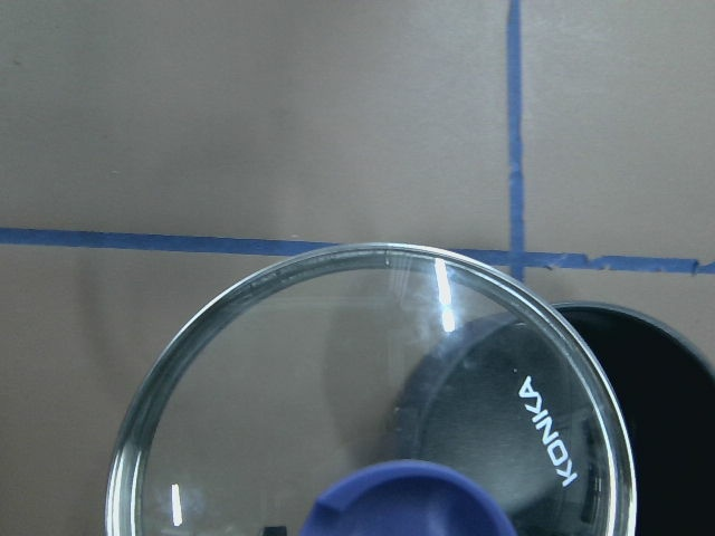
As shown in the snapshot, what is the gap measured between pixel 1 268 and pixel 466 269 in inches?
11.17

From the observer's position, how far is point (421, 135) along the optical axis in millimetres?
345

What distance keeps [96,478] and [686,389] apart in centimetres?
35.4

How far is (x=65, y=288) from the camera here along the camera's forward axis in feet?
1.054

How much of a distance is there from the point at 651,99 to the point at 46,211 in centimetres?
40.8

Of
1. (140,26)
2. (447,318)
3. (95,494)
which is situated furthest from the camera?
(140,26)

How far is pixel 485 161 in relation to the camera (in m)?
0.347

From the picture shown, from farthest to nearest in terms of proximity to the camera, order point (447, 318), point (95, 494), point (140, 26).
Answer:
point (140, 26) → point (95, 494) → point (447, 318)

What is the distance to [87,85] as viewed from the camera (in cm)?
33.1

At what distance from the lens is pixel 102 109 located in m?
0.331

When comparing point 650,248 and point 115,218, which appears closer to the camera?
point 115,218

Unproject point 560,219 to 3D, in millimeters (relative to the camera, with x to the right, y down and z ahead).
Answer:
(136, -35, 348)

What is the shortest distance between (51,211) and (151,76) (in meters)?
0.106

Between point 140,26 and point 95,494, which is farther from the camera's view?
point 140,26

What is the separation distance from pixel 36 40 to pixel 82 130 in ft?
0.216

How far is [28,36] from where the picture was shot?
33.0 centimetres

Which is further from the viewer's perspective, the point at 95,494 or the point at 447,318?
the point at 95,494

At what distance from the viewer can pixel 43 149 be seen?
0.326 m

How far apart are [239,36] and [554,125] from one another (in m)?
0.218

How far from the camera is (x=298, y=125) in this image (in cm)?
34.0

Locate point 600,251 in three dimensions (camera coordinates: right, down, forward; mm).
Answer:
(163, -13, 349)

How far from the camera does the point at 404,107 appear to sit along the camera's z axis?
1.134ft

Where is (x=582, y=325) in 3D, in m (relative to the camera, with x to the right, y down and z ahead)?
(0.130, 0.032, 0.301)
